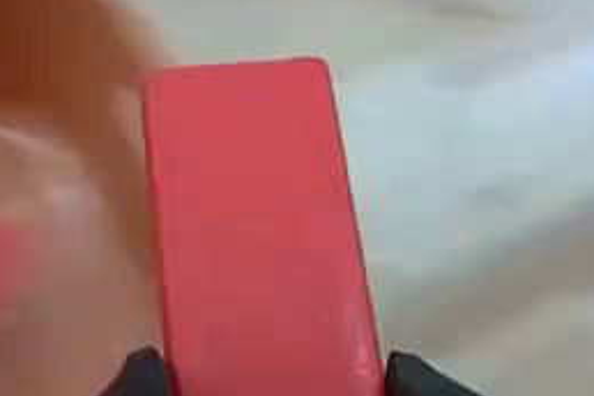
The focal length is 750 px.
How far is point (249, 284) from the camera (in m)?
0.10
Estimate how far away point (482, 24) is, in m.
0.36
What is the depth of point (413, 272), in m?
0.32
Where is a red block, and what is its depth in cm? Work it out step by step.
Position in the image: (263, 291)
Edges: (162, 274), (361, 252)
Size in pixels = √((361 - 162)² + (274 - 252)²) = 200 px
Real size ≈ 2.8 cm
Distance from the camera = focal length · real size / size in pixels = 750 · 2.8 / 200 = 10.5 cm
